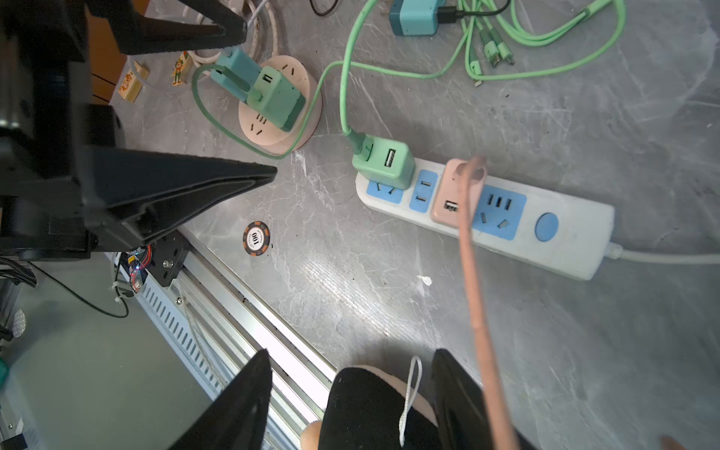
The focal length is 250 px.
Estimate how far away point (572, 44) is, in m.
0.212
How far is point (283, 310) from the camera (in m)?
0.290
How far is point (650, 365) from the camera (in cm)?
17.6
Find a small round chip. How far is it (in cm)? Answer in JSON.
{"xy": [256, 238], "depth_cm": 31.2}
